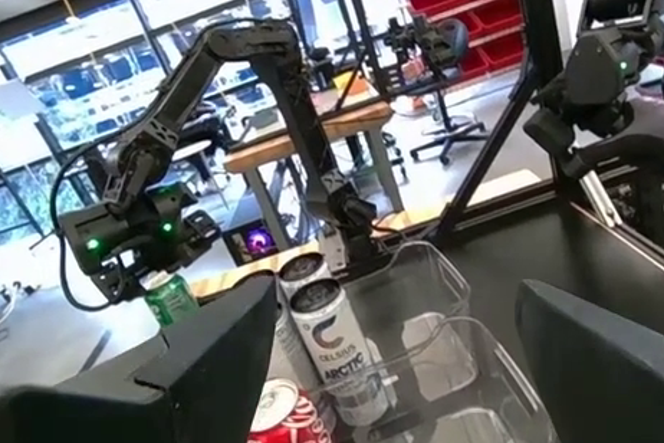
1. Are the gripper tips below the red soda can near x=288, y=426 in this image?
No.
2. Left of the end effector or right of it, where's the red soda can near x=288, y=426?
Left, no doubt.
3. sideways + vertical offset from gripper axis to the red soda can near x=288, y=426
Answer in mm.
The alignment correction needed for the red soda can near x=288, y=426 in the gripper's frame is 67 millimetres left and 224 millimetres down.
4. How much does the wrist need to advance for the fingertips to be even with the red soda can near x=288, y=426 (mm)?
It's 194 millimetres.
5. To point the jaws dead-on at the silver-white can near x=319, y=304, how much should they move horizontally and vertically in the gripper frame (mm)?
Move the gripper 48 millimetres left and 172 millimetres down.
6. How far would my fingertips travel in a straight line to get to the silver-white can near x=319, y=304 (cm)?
34.6 centimetres in a straight line.
